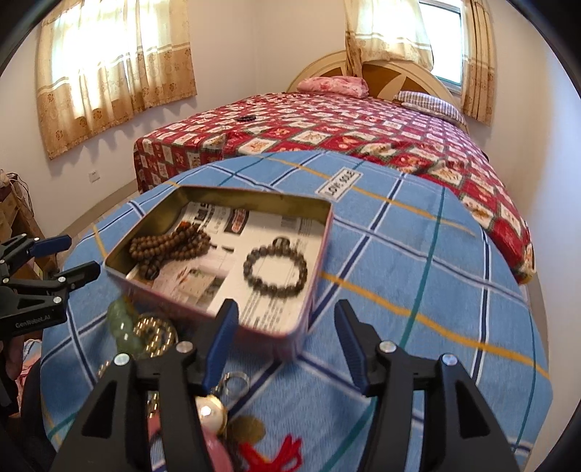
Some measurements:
Depth reading at point (321, 196) (cm)?
Answer: It's 29.6 cm away.
Depth reading at point (377, 147) (cm)?
Answer: It's 43.2 cm away.
Depth reading at point (467, 200) (cm)?
Answer: It's 30.7 cm away.
Depth reading at point (261, 68) (cm)?
Answer: It's 207.4 cm away.
